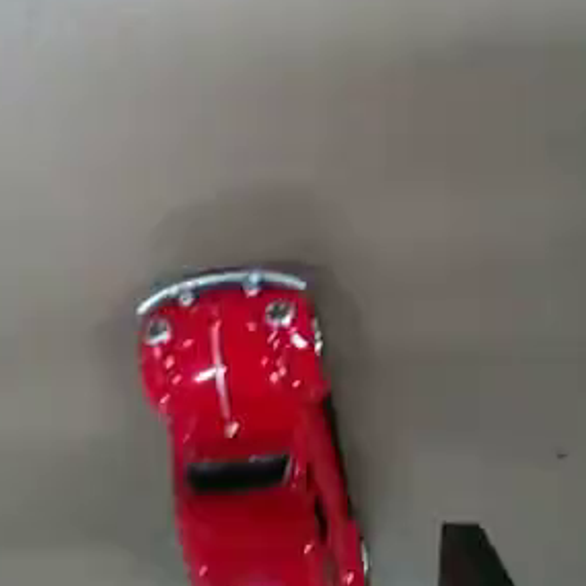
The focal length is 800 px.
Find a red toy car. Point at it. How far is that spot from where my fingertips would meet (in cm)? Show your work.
Where the fingertips would meet: pixel (210, 535), depth ≈ 15.6 cm
Red toy car: pixel (229, 338), depth ≈ 19.2 cm
Ahead = object depth - fingertip depth = 19.2 - 15.6 = 3.6 cm
Right of the fingertips ≈ 0.3 cm
Down from the fingertips ≈ -3.6 cm
Straight-line distance = sqrt(ahead^2 + right^2 + down^2) = sqrt(3.6^2 + 0.3^2 + (-3.6)^2) = 5.1 cm
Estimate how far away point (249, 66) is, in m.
0.19
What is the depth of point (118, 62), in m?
0.20
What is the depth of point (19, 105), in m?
0.20
